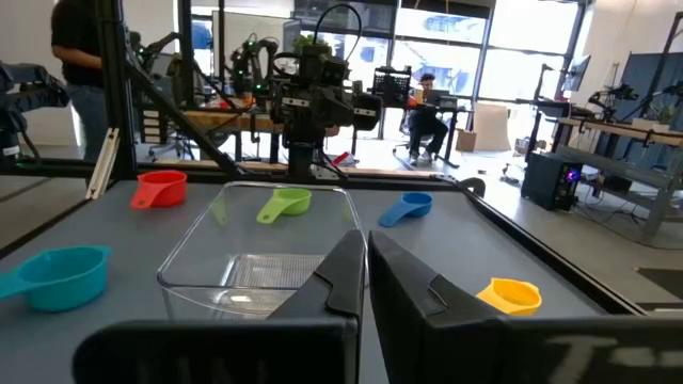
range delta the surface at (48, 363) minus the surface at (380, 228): -31 cm
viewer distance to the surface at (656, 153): 326 cm
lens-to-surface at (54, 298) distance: 32 cm
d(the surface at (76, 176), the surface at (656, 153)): 436 cm
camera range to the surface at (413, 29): 412 cm
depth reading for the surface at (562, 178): 337 cm
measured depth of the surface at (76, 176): 69 cm
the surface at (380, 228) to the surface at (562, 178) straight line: 350 cm
